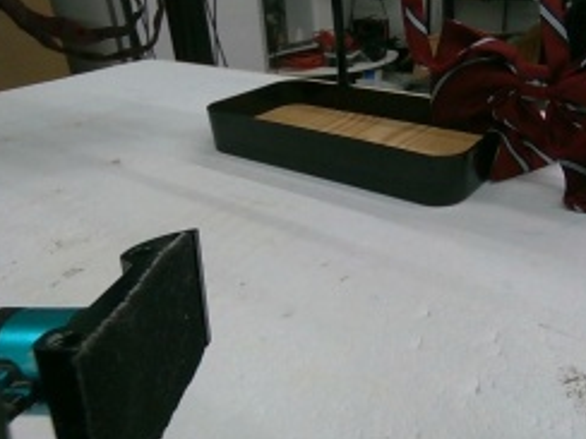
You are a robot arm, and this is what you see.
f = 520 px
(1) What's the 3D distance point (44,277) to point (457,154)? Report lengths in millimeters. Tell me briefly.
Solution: The distance of point (44,277) from point (457,154) is about 210mm.
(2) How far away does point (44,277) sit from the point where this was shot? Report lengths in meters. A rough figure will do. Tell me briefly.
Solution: The range from the camera to point (44,277) is 0.26m.
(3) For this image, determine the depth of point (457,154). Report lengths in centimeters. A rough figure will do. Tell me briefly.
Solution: In this image, the depth of point (457,154) is roughly 27cm.
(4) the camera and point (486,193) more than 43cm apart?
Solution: nope
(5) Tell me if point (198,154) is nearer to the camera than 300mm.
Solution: nope
